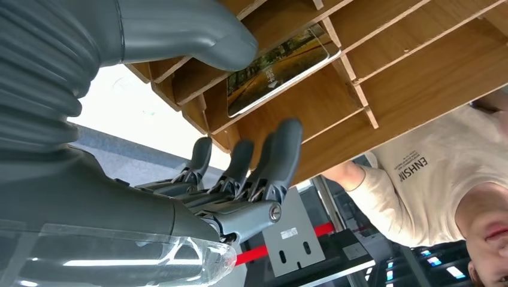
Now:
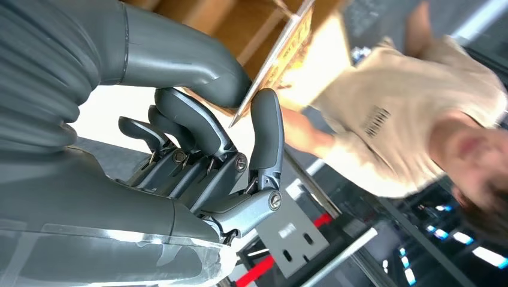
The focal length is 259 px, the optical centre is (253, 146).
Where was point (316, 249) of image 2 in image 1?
[311, 259]
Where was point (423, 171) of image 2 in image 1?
[442, 231]
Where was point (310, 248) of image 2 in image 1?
[305, 256]
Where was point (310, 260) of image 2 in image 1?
[302, 268]
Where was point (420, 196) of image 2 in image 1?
hidden
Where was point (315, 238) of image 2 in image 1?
[313, 248]
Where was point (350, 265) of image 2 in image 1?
hidden
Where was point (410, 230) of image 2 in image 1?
[404, 250]
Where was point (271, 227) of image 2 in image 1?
[274, 225]
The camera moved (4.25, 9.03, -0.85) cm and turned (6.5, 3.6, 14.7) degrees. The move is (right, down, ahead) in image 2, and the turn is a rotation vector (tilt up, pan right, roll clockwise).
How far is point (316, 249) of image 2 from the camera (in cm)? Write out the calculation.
Same point in image 1: (311, 259)
Lens distortion: small
With the camera's turn undone = (311, 259) rotated by (-6.5, -3.6, -14.7) degrees = (328, 276)
Shift in y = 276 - 249 = 27 px
Pixels from centre = 276 - 146 = 130 px
Depth = (focal length * move down - pixels from centre * move ahead) / shift = (259 * 9.03 - 130 * (-0.85)) / 27 = (2338.77 - (-110.5)) / 27 = 2449.27 / 27 = 90.7 cm
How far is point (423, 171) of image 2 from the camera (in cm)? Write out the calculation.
Same point in image 1: (442, 231)
Lens distortion: small
With the camera's turn undone = (442, 231) rotated by (-6.5, -3.6, -14.7) degrees = (442, 211)
Shift in y = 211 - 171 = 40 px
Pixels from centre = 211 - 146 = 65 px
Depth = (focal length * move down - pixels from centre * move ahead) / shift = (259 * 9.03 - 65 * (-0.85)) / 40 = (2338.77 - (-55.25)) / 40 = 2394.02 / 40 = 59.9 cm
